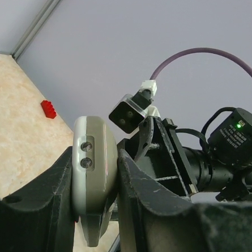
Comparing the point at (219, 141) with the remote located at (96, 174), the nearer to the camera is the remote located at (96, 174).
The point at (205, 114) is at a depth of 0.78 m.
From the point at (238, 3) to the remote located at (96, 174) it is 0.76 m.
The point at (70, 37) is at a depth of 0.86 m.
From the point at (219, 141) to the point at (70, 37) it is 0.72 m.
The range from the camera to the point at (38, 149) is 0.64 m.
The point at (90, 62) sits 0.86 m from the camera.
The point at (76, 24) lies at a distance from the point at (90, 62) of about 0.15 m.
